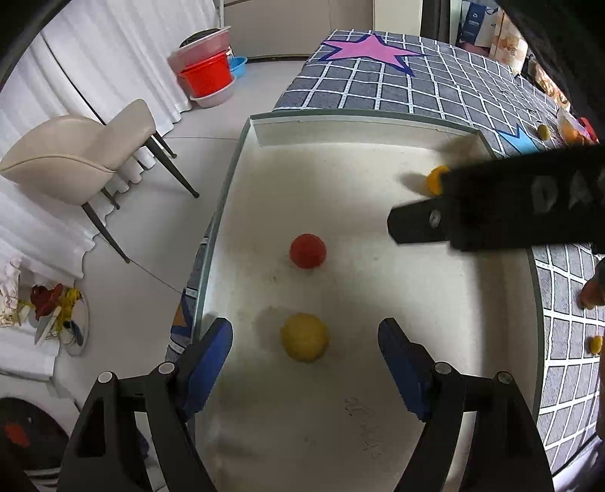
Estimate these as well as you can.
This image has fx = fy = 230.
> With y measured downward from the top of the image, whose center has the lower y number, the dull yellow fruit at x=304, y=337 or the red tomato at x=307, y=251?
the red tomato
> With a gradient filter shading the lower part of the frame, which of the dull yellow fruit at x=304, y=337 or the red tomato at x=307, y=251 receives heavier shading?
the dull yellow fruit
